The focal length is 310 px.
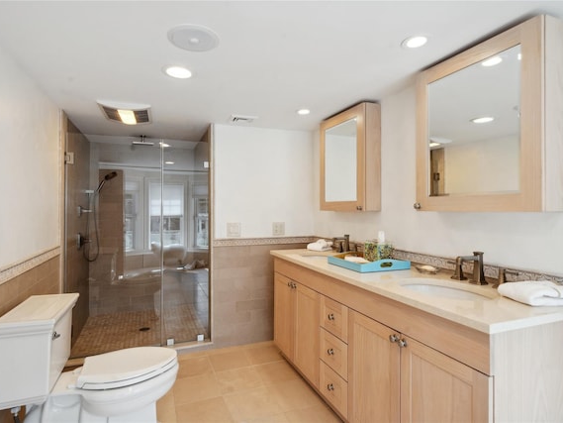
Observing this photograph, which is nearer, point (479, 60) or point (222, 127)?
point (479, 60)

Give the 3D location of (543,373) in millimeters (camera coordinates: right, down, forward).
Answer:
(936, 581, 1139)

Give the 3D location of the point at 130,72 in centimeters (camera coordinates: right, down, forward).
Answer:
(-89, -81, 178)

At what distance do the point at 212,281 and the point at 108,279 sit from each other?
1.23 meters

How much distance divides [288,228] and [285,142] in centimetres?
88

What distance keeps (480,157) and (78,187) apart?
3135mm

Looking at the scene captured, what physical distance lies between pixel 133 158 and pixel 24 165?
4.54 ft

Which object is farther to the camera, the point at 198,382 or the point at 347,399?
the point at 198,382

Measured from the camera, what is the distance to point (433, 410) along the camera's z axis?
123 cm

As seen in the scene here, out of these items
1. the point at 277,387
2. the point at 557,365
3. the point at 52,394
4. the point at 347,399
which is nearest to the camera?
the point at 557,365

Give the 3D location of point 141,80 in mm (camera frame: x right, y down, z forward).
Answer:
(-872, -815, 1892)

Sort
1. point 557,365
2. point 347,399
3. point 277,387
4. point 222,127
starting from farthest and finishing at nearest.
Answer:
point 222,127
point 277,387
point 347,399
point 557,365

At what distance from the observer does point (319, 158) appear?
3.07 metres

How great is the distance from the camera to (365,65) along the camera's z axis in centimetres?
175

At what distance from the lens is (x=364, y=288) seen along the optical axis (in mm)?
1594

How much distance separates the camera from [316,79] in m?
1.93

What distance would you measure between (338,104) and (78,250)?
2692 millimetres

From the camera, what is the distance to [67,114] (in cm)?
250

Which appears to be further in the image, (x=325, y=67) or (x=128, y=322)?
(x=128, y=322)

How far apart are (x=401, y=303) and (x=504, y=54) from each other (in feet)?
3.85

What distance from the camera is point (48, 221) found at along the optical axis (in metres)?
2.20

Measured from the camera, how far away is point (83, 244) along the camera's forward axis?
9.70 ft

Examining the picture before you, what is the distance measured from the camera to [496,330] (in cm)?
101
